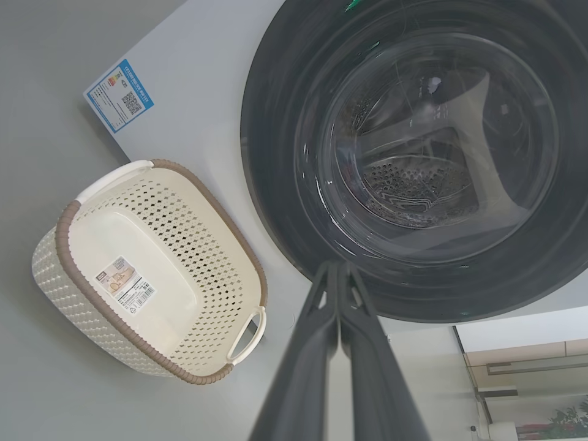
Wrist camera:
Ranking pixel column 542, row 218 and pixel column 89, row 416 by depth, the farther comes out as pixel column 89, row 416.
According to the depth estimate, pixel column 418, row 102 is 0.338 m from the camera.
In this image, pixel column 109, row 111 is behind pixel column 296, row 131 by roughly 0.070 m.
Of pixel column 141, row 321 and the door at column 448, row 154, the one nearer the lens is the door at column 448, row 154.
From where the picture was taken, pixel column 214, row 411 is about 0.546 m away.
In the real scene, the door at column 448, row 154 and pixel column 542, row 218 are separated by 0.135 m, point to point.
